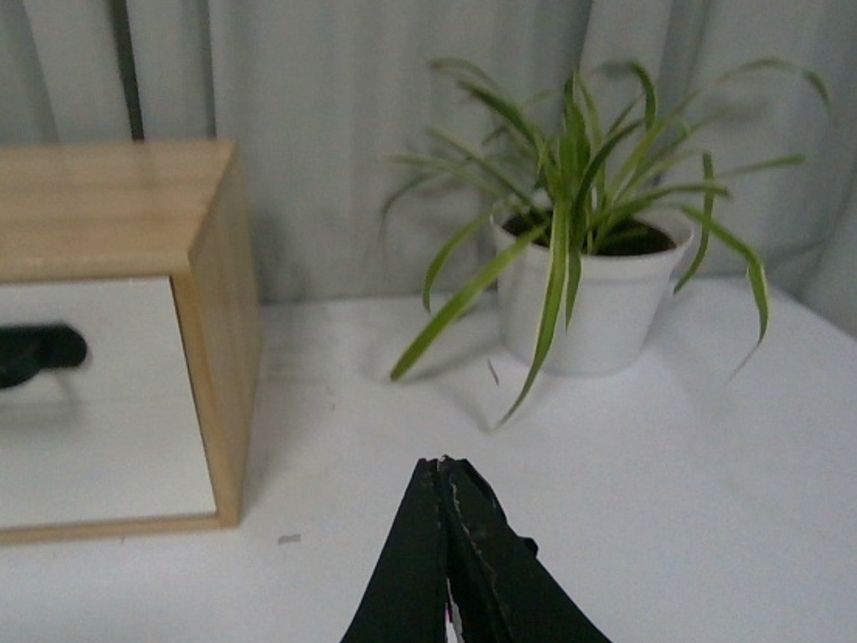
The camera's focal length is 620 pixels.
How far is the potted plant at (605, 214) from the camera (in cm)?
59.8
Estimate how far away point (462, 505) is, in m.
0.085
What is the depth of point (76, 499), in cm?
41.2
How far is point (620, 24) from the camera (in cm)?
56.8
